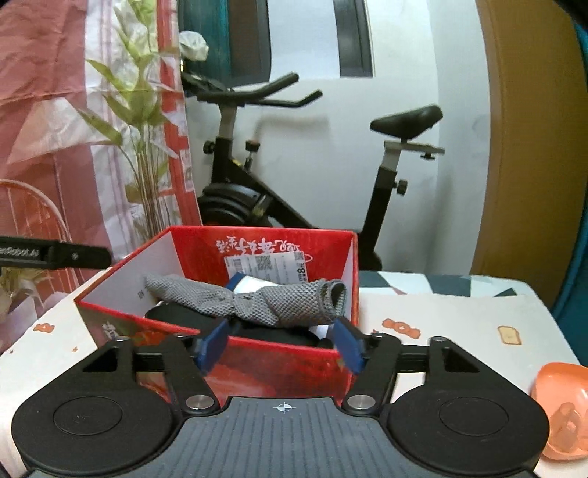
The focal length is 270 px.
Q1. Pixel (203, 207) — depth? Give it in mm. A rough figure will do.
A1. 1043 millimetres

Q2. Estimate, in the real 3D scene, the distance from pixel (199, 87) to pixel (431, 468). Give it in mm. A rough figure will do.
A2. 1003 millimetres

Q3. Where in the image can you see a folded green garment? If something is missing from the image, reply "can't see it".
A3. can't see it

Q4. the depth at the red box at (279, 243)? Give it in mm. A rough figure will do. If something is missing from the image, reply "can't see it".
A4. 403 millimetres

